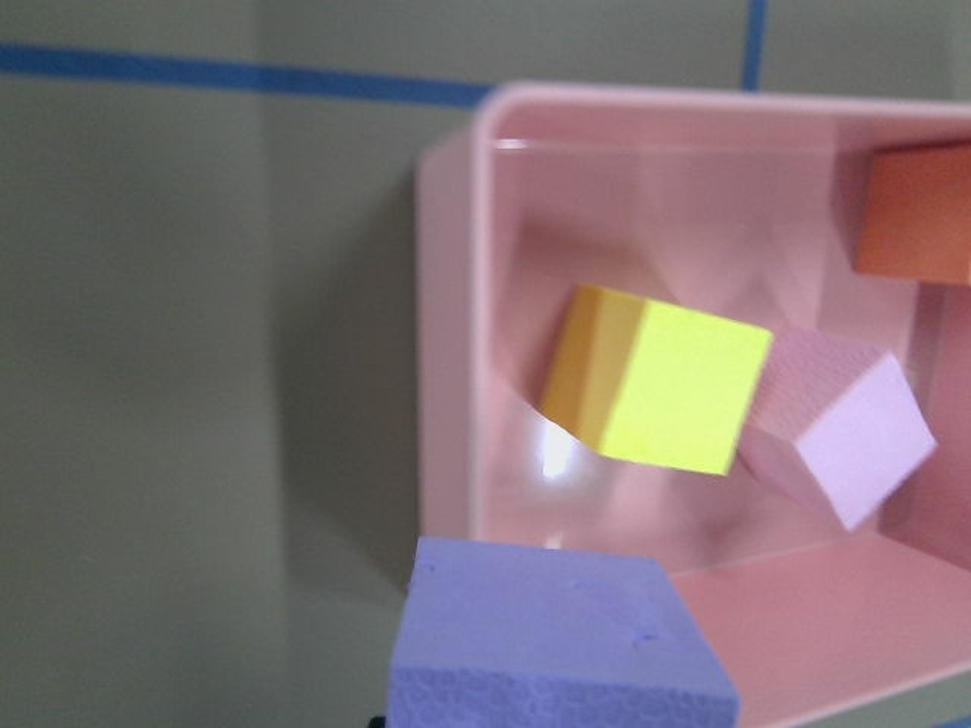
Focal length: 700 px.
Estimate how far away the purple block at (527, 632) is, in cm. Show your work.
True span ≈ 5.1 cm
Edge pixels: (399, 632), (698, 632)
Apparent span = 698 − 399 = 299 px
Distance = focal length × true span / apparent span = 700 × 5.1 / 299 = 11.9 cm
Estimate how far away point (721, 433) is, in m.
0.287
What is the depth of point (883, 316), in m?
0.382
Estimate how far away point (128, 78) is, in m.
0.244
